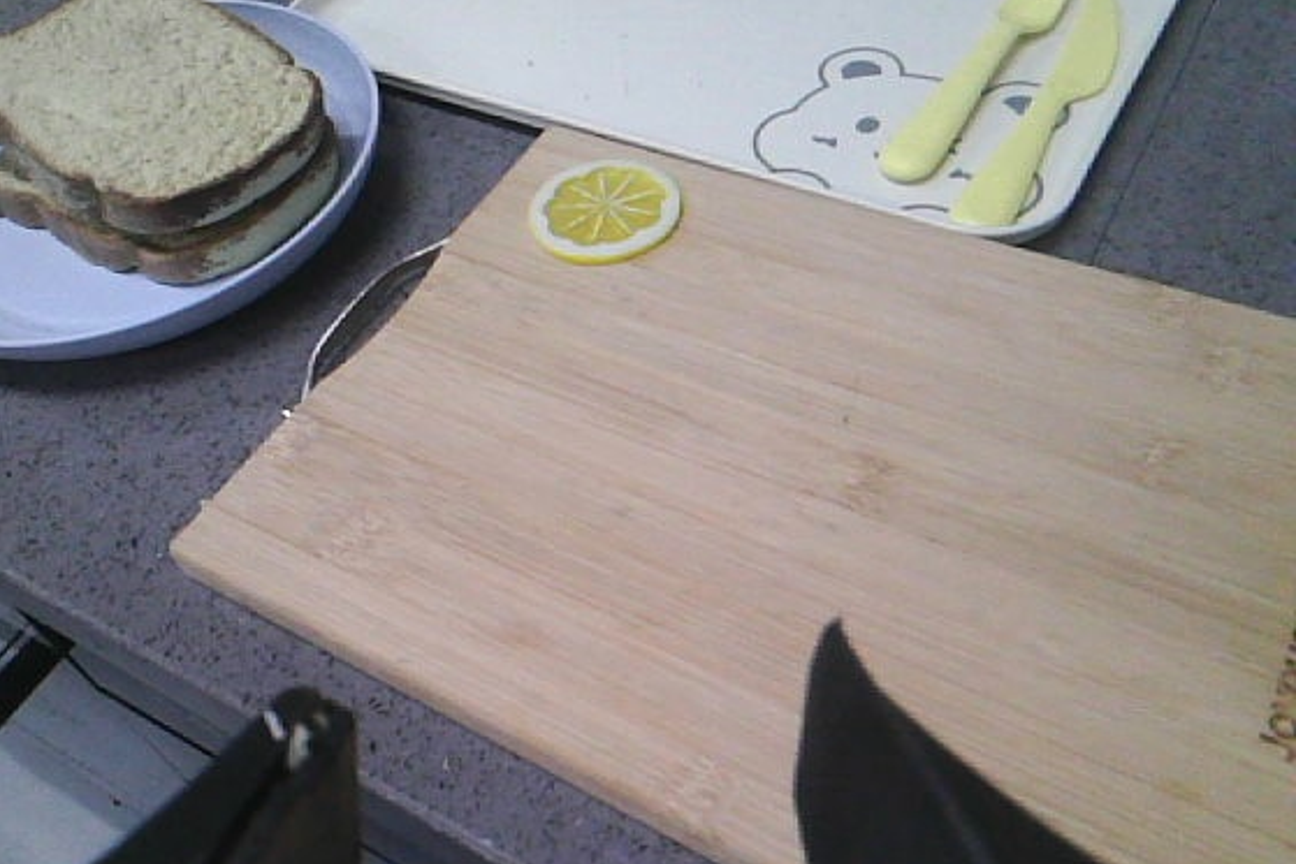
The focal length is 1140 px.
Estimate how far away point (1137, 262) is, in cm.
41.0
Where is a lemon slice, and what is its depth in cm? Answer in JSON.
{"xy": [606, 209], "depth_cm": 43.5}
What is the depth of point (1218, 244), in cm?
41.1
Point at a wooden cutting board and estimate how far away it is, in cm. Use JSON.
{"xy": [854, 478], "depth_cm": 34.9}
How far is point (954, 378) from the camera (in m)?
0.367
